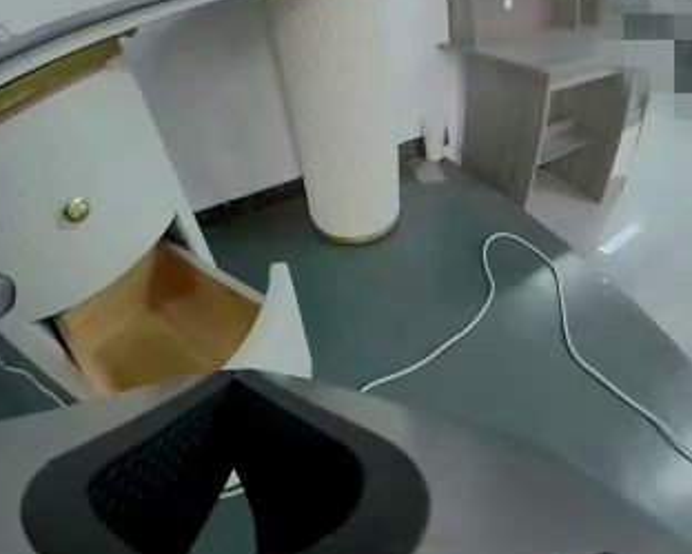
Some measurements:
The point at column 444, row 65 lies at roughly 108.5 cm from the camera.
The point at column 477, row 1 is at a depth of 86.4 cm.
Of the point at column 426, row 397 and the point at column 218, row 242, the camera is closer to the point at column 426, row 397.
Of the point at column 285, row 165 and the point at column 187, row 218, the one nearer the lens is the point at column 187, row 218.
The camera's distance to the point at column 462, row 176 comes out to 120.3 cm.
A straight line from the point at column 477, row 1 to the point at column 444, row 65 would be 25.7 cm long.
